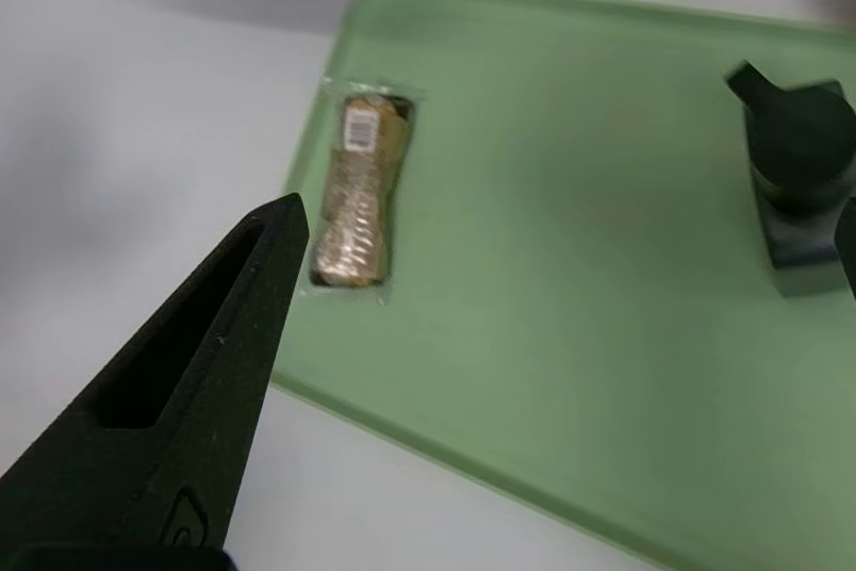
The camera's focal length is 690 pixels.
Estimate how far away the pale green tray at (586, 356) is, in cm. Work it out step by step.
Physical span ~ 27.2 cm
Edges: (601, 535), (695, 11)
Span in the image = sqrt((695 - 601)**2 + (535 - 11)**2) = 532 px
Distance from the camera = focal length * physical span / span in the image = 690 * 27.2 / 532 = 35.3 cm
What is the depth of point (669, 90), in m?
0.365
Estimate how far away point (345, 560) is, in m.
0.388
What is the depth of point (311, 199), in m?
0.443
